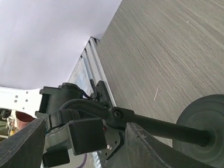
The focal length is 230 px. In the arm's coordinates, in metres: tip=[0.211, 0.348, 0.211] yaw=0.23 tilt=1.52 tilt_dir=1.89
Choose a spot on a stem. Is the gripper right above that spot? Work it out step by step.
Stem: pixel (164, 129)
Going straight down, the gripper lands at: (84, 126)
Offset right in the image ≈ -0.030 m (as if seen from straight overhead; perspective puts the point's pixel right of the landing spot)
Offset up in the image ≈ 0.038 m
Image right, in the arm's axes = (cos(yaw), sin(yaw)) = (cos(0.23), sin(0.23)) = (0.974, 0.228)
Image up, in the arm's axes = (-sin(yaw), cos(yaw)) = (-0.228, 0.974)
Move = offset right × image right + offset up × image up = -0.030 × (0.974, 0.228) + 0.038 × (-0.228, 0.974) = (-0.038, 0.030) m
Target = tip + move = (0.211, 0.348) + (-0.038, 0.030) = (0.173, 0.378) m
Length of the move = √((-0.038)² + 0.030²) = 0.048 m
Lined up (within 0.02 m)? 0.048 ≥ 0.02, so no
